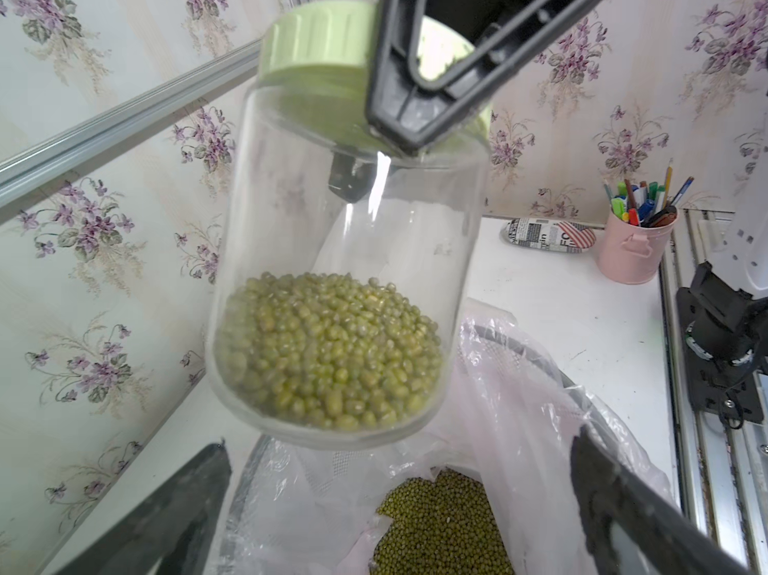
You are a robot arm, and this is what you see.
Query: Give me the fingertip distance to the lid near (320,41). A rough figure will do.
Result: 10 cm.
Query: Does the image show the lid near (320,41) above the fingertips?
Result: Yes.
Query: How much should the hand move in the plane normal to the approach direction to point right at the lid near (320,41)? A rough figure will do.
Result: Left 2 cm, up 9 cm.
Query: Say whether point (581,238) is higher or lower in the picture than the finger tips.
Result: Higher.
